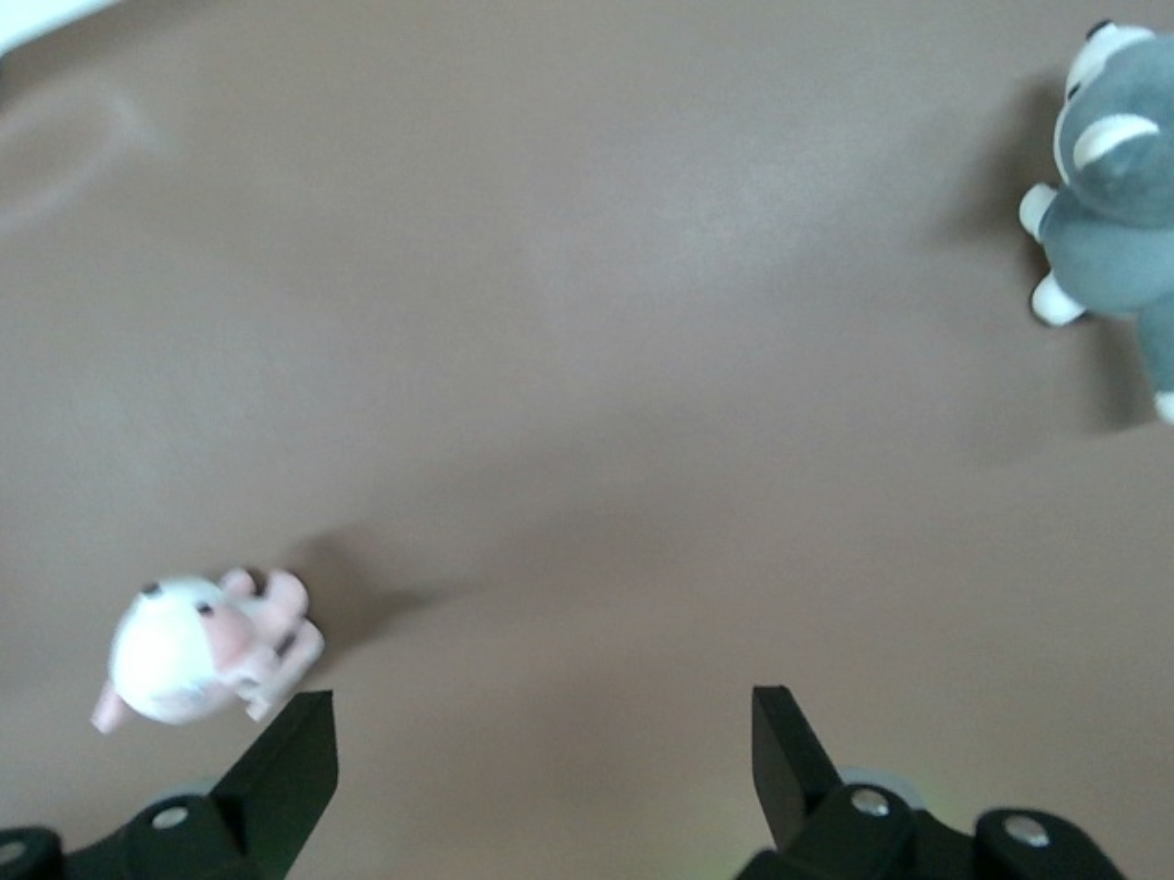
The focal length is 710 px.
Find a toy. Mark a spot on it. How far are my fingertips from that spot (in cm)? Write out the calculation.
Where the fingertips would meet: pixel (544, 701), depth ~ 16.4 cm
Toy: pixel (202, 646), depth ~ 56.2 cm
Forward = object depth - fingertip depth = 56.2 - 16.4 = 39.8 cm
Right of the fingertips ~ -29.9 cm
Down from the fingertips ~ 10.3 cm
Total distance = sqrt(forward**2 + right**2 + down**2) = sqrt(39.8**2 + (-29.9)**2 + 10.3**2) = 50.8 cm
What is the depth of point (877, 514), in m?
0.629
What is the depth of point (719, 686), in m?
0.675
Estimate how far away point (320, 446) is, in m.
0.671
